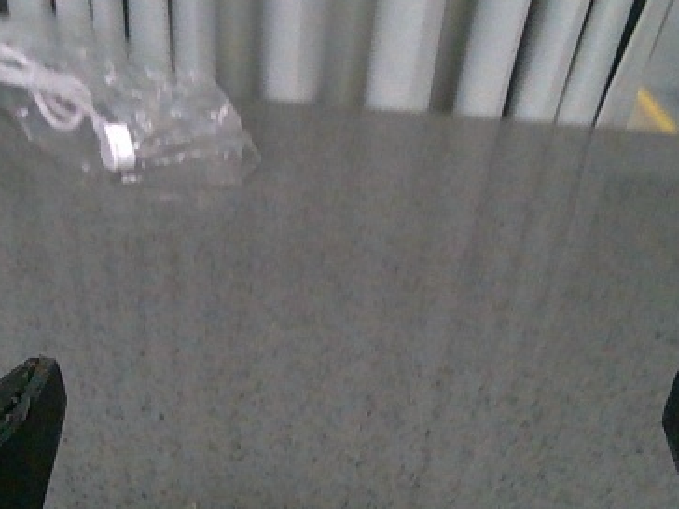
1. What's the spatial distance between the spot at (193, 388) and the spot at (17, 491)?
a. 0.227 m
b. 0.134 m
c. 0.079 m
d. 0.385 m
a
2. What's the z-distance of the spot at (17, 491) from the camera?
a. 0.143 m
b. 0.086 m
b
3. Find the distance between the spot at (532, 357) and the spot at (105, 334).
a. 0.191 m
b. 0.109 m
a
